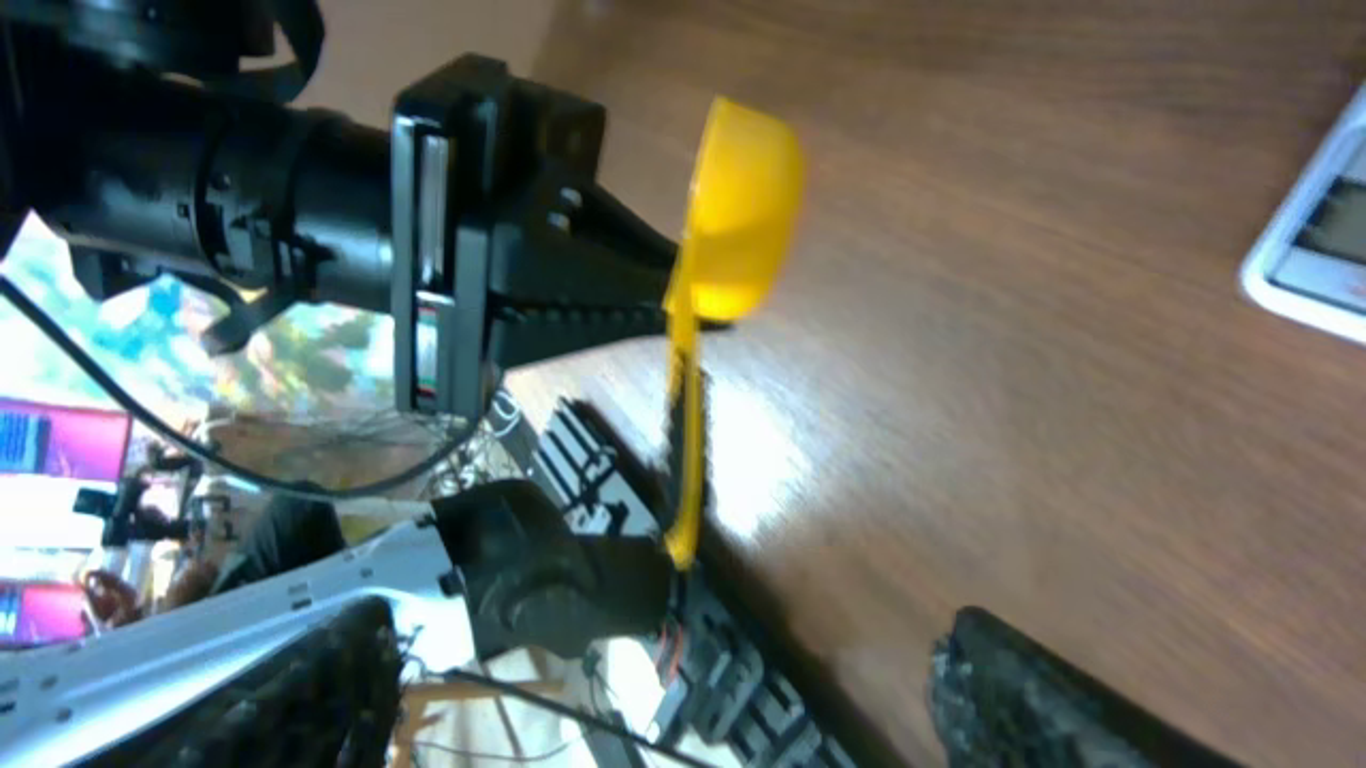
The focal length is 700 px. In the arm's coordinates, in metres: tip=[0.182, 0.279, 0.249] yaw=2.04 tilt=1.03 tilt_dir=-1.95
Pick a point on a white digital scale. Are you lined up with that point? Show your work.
White digital scale: at (1307, 257)
Spot straight below the gripper: (1183, 599)
Gap right in the image ≈ 0.058 m
Gap up in the image ≈ 0.115 m
Image right, in the arm's axes = (cos(yaw), sin(yaw)) = (cos(2.04), sin(2.04)) = (-0.452, 0.892)
Image up, in the arm's axes = (-sin(yaw), cos(yaw)) = (-0.892, -0.452)
Move = gap right * image right + gap up * image up = 0.058 * (-0.452, 0.892) + 0.115 * (-0.892, -0.452) = (-0.129, 0.000) m
Target = tip + move = (0.182, 0.279) + (-0.129, 0.000) = (0.053, 0.279) m
Length of the move = sqrt((-0.129)^2 + 0.000^2) = 0.129 m
Lined up (within 0.02 m)? 0.129 >= 0.02, so no
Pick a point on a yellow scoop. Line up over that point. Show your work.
Yellow scoop: at (748, 173)
Spot straight below the gripper: (1183, 599)
Gap right in the image ≈ -0.037 m
Gap up in the image ≈ 0.114 m
Image right, in the arm's axes = (cos(yaw), sin(yaw)) = (cos(2.04), sin(2.04)) = (-0.452, 0.892)
Image up, in the arm's axes = (-sin(yaw), cos(yaw)) = (-0.892, -0.452)
Move = gap right * image right + gap up * image up = -0.037 * (-0.452, 0.892) + 0.114 * (-0.892, -0.452) = (-0.085, -0.085) m
Target = tip + move = (0.182, 0.279) + (-0.085, -0.085) = (0.097, 0.194) m
Length of the move = sqrt((-0.085)^2 + (-0.085)^2) = 0.120 m
Already lined up (within 0.02 m)? 0.120 >= 0.02, so no
